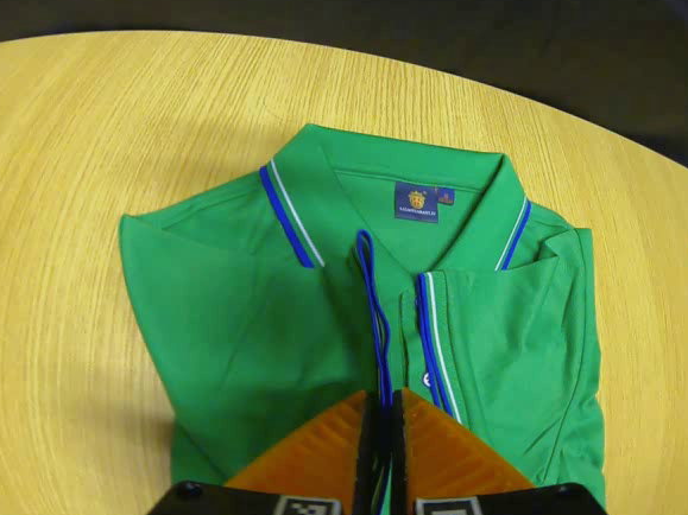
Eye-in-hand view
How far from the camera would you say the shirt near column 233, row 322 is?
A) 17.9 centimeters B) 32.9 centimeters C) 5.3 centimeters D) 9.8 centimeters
A
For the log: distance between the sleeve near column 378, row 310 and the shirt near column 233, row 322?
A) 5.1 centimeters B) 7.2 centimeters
B
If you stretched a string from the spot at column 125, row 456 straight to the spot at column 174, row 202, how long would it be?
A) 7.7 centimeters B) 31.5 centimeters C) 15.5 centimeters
C
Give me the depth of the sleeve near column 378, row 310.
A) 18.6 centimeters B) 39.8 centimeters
A
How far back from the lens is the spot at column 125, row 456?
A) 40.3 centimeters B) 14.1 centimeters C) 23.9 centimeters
B
